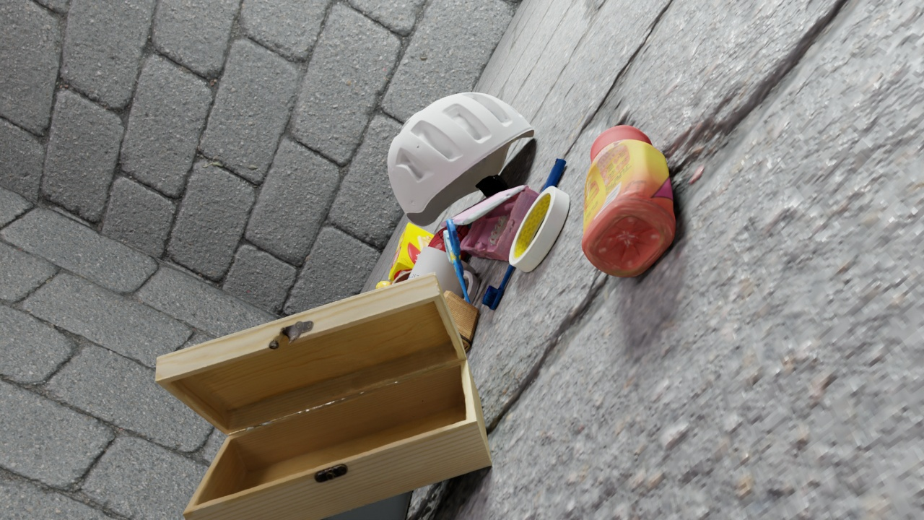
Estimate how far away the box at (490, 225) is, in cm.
87.5
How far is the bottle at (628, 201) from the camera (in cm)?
47.2
